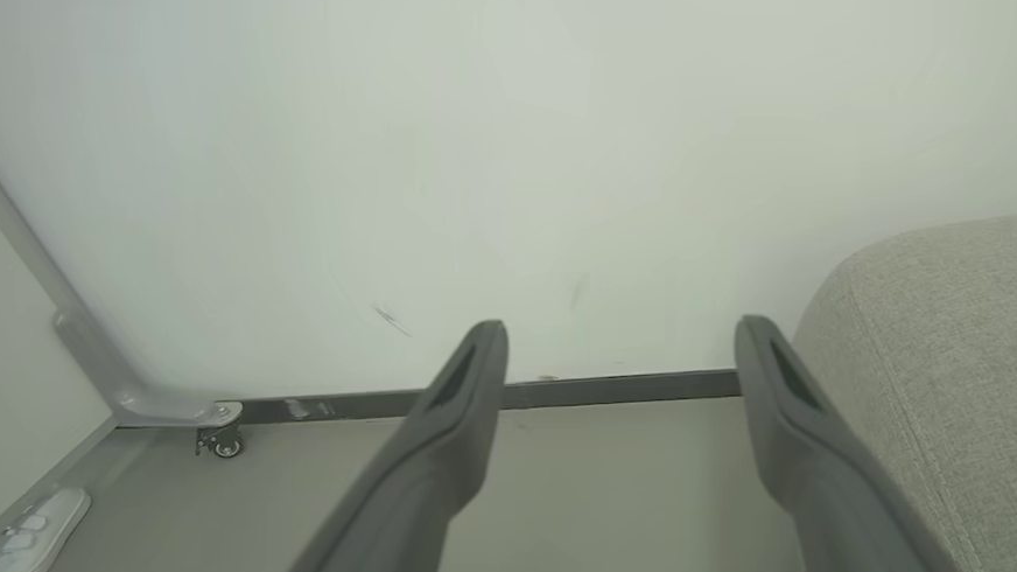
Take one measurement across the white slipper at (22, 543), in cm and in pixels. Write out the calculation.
Physical span ≈ 7.3 cm
Opposite edges: (7, 526), (46, 570)
Span in pixels = √((46 − 7)² + (570 − 526)²) = 59 px
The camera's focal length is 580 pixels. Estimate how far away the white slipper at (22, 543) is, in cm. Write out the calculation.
Depth = focal length × physical span ÷ span in pixels = 580 × 7.3 ÷ 59 = 71.8 cm
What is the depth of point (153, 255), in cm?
73.4
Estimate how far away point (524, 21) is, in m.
0.530
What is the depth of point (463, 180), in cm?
63.0
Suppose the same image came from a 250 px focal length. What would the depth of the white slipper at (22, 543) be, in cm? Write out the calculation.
Depth = focal length × physical span ÷ span in pixels = 250 × 7.3 ÷ 59 = 30.9 cm
